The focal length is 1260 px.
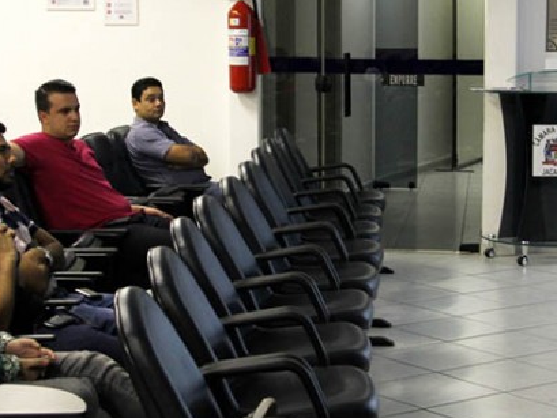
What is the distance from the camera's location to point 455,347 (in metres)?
5.61

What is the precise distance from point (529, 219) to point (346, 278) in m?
3.22

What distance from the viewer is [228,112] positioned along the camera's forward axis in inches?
323

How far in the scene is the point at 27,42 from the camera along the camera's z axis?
27.3ft

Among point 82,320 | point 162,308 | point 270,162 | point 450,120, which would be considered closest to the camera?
point 162,308

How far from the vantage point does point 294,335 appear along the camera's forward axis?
13.2 ft

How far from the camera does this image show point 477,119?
879 centimetres

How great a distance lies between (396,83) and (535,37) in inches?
45.9

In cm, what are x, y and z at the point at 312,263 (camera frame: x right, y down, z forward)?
(14, 22, 516)

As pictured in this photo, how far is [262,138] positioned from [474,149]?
6.59ft

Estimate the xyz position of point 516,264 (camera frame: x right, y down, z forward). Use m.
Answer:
(1.45, 0.34, 7.69)

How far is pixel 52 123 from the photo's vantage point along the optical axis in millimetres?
5360

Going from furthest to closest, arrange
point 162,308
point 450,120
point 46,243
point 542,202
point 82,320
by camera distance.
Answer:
1. point 450,120
2. point 542,202
3. point 46,243
4. point 82,320
5. point 162,308

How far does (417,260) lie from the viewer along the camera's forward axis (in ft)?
25.8

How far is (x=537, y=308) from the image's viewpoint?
643 cm

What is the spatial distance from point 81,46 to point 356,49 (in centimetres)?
193

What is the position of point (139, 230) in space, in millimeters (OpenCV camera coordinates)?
(-590, 92, 5398)

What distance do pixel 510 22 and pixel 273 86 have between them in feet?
5.26

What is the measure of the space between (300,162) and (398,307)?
948 mm

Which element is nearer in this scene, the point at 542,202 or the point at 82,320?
the point at 82,320

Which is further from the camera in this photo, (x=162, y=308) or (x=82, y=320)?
(x=82, y=320)

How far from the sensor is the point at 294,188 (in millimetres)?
6323
